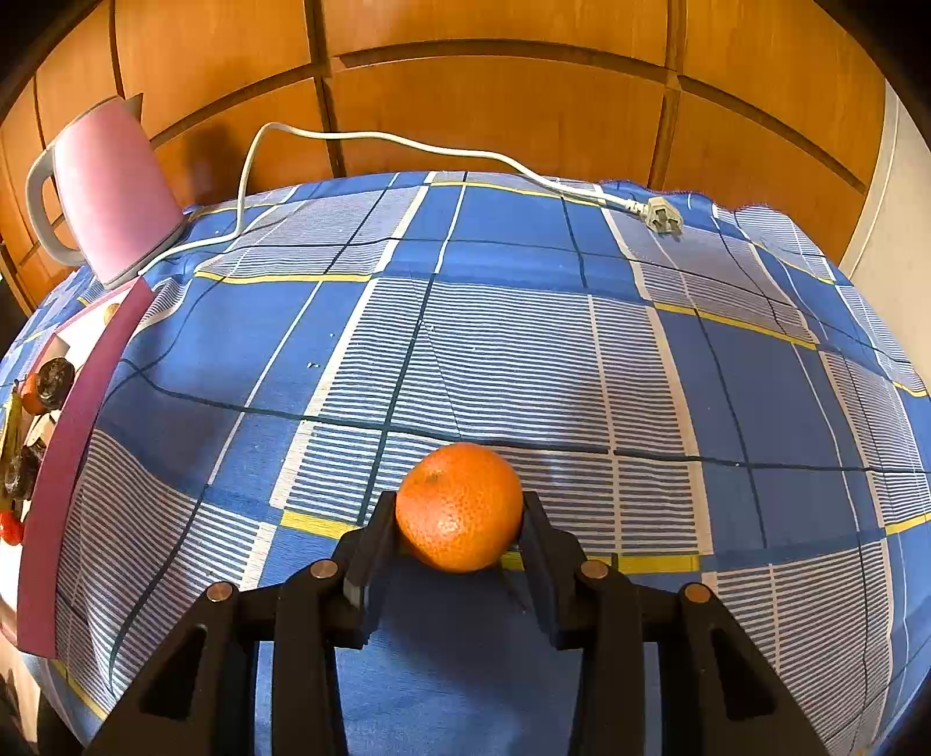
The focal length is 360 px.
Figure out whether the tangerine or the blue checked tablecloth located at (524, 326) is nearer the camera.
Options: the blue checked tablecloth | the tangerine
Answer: the tangerine
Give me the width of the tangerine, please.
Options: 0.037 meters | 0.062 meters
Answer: 0.037 meters
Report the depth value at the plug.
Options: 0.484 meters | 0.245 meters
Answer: 0.245 meters
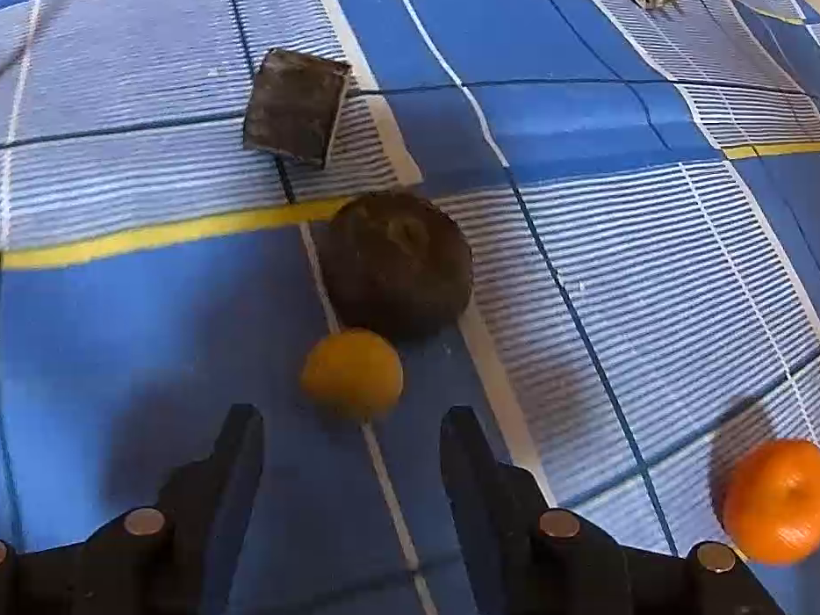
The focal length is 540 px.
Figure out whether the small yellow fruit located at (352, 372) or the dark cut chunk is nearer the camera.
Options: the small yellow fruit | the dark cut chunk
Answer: the small yellow fruit
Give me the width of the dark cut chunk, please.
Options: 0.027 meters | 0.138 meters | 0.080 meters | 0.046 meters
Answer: 0.027 meters
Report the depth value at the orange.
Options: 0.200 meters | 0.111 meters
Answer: 0.111 meters
